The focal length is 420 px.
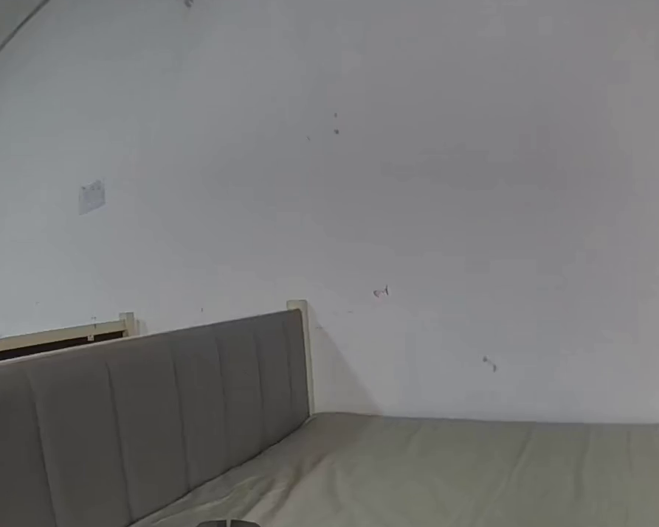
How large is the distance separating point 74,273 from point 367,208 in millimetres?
1571

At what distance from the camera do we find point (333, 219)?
4.592ft

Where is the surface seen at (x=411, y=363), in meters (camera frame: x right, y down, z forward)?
(0.264, 0.304, 1.287)

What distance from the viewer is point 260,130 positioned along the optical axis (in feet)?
4.94

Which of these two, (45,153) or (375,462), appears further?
(45,153)

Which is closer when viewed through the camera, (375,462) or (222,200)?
(375,462)

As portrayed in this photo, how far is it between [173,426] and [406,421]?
737 millimetres

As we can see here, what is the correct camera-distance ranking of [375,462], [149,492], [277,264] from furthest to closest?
[277,264] > [375,462] > [149,492]

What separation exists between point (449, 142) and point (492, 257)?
36.5 centimetres

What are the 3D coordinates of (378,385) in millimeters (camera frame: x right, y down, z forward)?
(169, 386, 1324)

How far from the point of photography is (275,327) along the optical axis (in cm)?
119.3

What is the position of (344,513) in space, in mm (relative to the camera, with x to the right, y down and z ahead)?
(47, 451, 678)

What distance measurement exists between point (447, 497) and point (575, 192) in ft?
2.97

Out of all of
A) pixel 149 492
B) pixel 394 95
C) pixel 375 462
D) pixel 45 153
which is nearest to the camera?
pixel 149 492

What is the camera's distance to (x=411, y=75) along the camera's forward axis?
1301mm

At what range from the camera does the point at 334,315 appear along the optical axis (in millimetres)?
1392

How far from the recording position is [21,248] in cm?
215.7

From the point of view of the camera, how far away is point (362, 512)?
2.218 ft

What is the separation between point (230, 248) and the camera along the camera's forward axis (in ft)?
5.08

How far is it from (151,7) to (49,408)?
199.8 cm

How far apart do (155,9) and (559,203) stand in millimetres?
1894

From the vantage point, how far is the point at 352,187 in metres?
1.38

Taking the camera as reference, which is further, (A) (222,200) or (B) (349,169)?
(A) (222,200)
